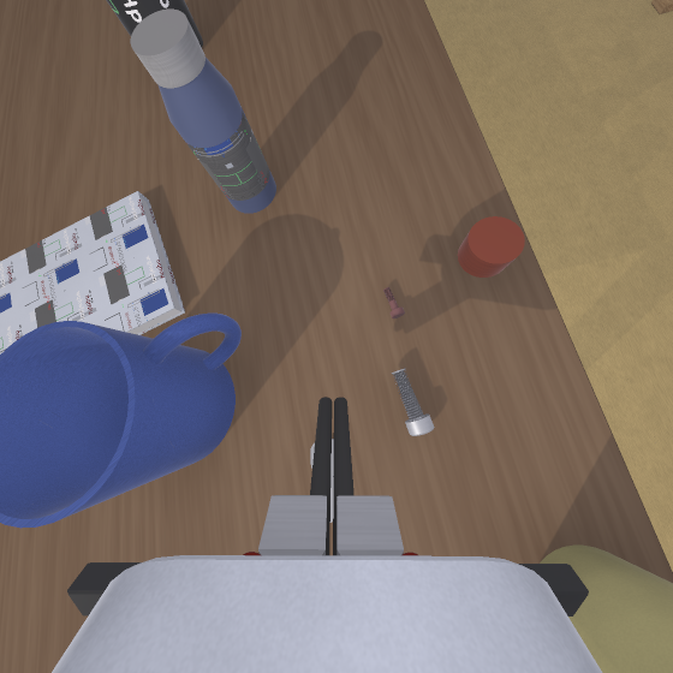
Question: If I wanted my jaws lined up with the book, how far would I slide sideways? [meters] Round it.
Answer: Left 0.20 m

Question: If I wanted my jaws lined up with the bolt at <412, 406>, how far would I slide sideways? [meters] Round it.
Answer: Right 0.05 m

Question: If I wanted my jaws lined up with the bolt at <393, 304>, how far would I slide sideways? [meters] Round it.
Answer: Right 0.04 m

